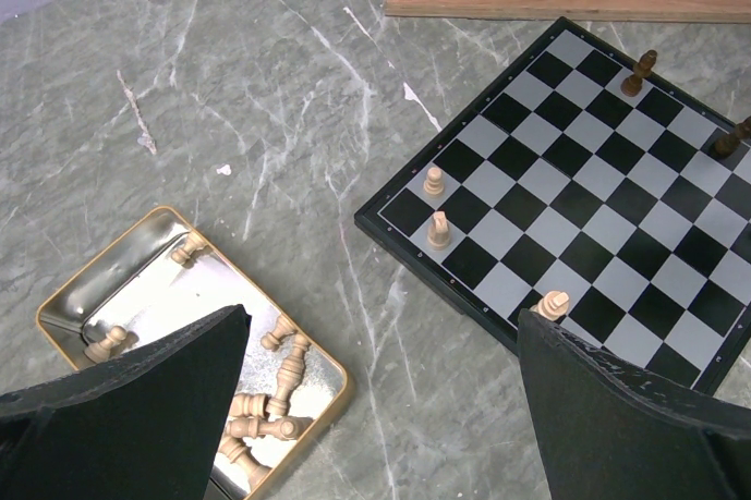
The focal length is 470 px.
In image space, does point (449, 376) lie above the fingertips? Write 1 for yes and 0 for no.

0.

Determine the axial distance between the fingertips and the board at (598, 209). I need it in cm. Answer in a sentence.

Along the tool axis, the board at (598, 209) sits beyond the tool tip by 18.9 cm.

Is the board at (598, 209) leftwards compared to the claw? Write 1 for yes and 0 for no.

0

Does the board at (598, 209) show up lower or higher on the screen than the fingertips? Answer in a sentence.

In the image, the board at (598, 209) appears higher than the fingertips.

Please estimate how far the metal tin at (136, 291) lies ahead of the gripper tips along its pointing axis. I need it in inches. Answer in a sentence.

Depth-wise, along the approach, the metal tin at (136, 291) lies in front of the fingers by 5.1 in.

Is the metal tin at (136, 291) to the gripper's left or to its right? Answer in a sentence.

With the gripper as reference, the metal tin at (136, 291) sits to the left.

